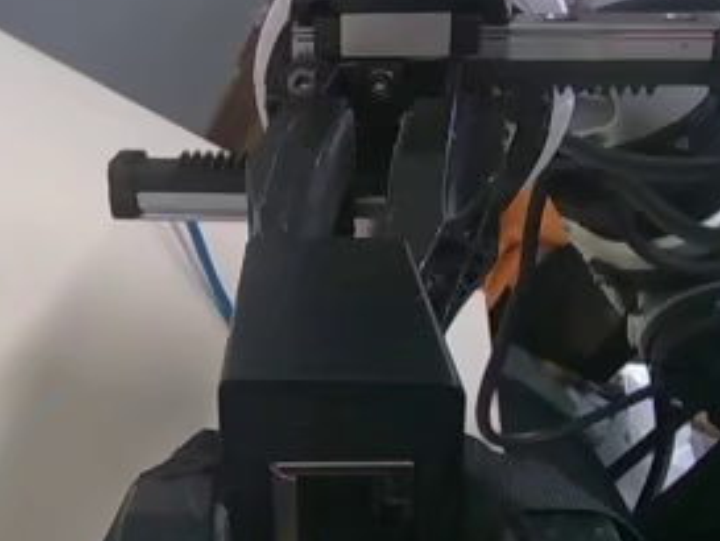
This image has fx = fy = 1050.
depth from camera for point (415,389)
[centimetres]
approximately 8.2 cm

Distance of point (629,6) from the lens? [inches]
approximately 10.8 in

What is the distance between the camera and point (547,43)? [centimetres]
approximately 18.4 cm

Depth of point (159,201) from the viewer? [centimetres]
approximately 20.3 cm

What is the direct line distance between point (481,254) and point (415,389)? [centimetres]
approximately 10.9 cm

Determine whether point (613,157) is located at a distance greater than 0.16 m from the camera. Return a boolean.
true

